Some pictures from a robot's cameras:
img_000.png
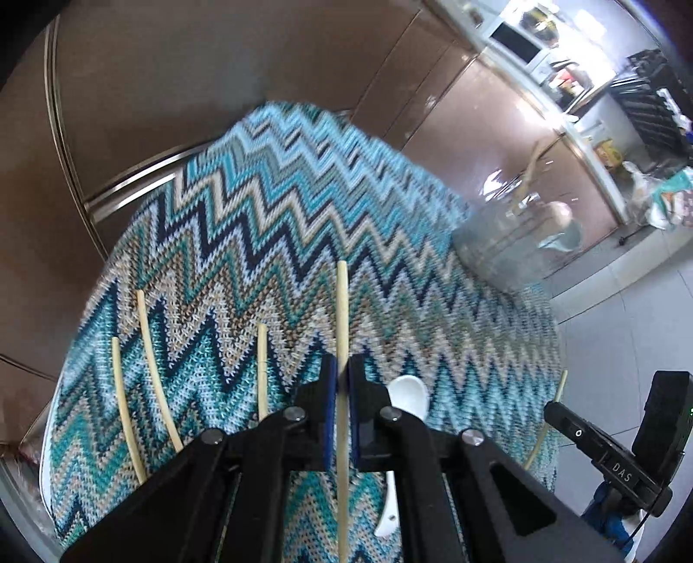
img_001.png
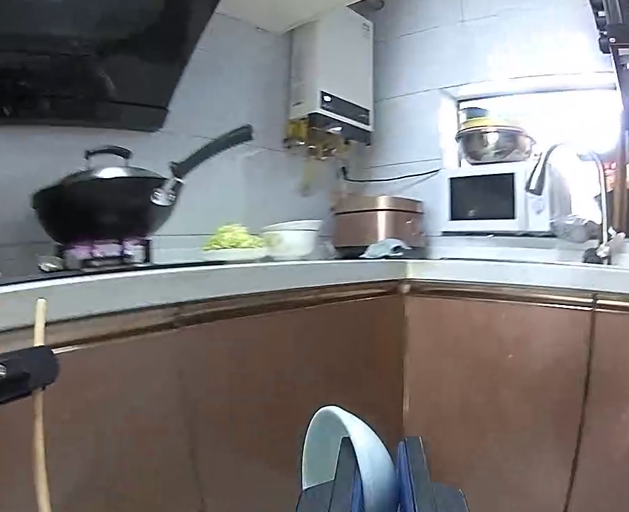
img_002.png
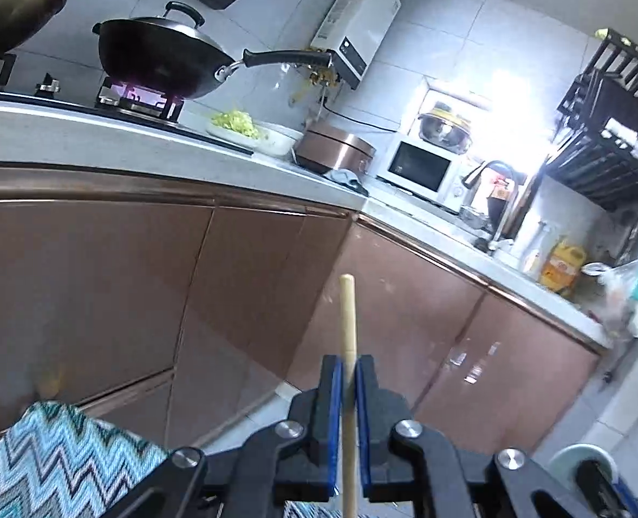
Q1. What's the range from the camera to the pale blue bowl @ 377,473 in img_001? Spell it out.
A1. Ten centimetres

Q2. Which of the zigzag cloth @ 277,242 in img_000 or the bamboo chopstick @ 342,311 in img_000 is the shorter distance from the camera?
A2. The bamboo chopstick

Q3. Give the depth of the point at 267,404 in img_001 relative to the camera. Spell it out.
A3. Sixty-nine centimetres

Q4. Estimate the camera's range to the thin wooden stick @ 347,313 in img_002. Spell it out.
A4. Thirteen centimetres

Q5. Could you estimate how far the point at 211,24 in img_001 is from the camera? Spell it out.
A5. One hundred twenty-six centimetres

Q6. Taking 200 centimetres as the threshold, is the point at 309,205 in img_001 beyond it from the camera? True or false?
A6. False

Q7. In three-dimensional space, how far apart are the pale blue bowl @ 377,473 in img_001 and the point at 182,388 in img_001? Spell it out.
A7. Fifty-four centimetres

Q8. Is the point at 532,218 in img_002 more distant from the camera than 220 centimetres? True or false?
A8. False

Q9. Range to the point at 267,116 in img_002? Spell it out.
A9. One hundred twenty-six centimetres

